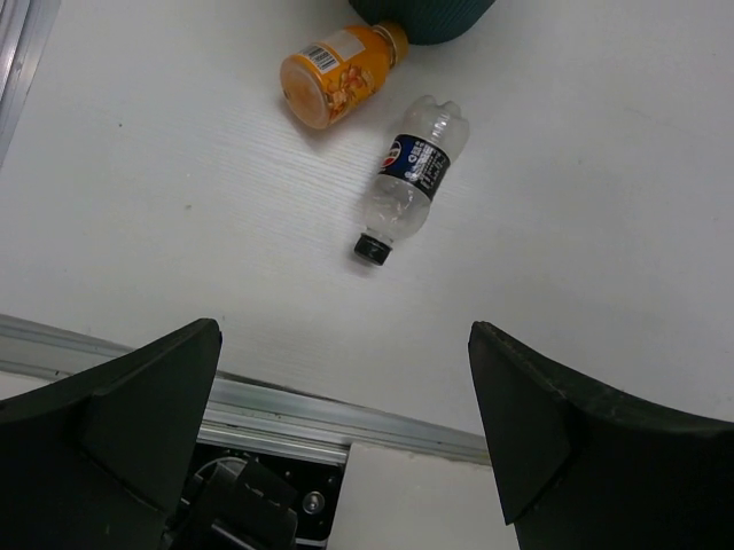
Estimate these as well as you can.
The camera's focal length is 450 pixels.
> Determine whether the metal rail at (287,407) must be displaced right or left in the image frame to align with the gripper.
right
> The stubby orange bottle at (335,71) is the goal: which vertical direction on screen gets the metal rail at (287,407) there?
up
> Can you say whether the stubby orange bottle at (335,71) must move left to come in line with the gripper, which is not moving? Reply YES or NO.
NO.
